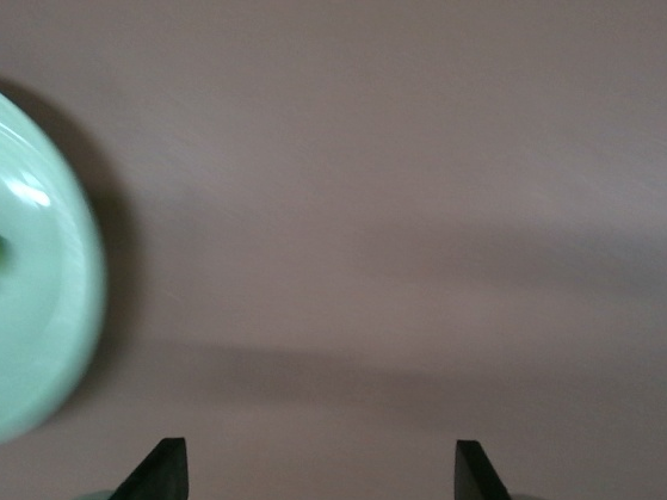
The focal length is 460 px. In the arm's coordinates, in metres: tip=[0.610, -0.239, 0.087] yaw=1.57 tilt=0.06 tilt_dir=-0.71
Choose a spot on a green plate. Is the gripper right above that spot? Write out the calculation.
Green plate: at (34, 269)
Spot straight below the gripper: (337, 381)
Error right in the image ≈ -0.162 m
Error up in the image ≈ 0.067 m
Image right, in the arm's axes = (cos(yaw), sin(yaw)) = (cos(1.57), sin(1.57)) = (0.001, 1.000)
Image up, in the arm's axes = (-sin(yaw), cos(yaw)) = (-1.000, 0.001)
Move = error right · image right + error up · image up = -0.162 · (0.001, 1.000) + 0.067 · (-1.000, 0.001) = (-0.067, -0.162) m
New position = tip + move = (0.610, -0.239) + (-0.067, -0.162) = (0.543, -0.401) m
Distance to move = √((-0.067)² + (-0.162)²) = 0.175 m
Lined up (within 0.02 m)? 0.175 ≥ 0.02, so no
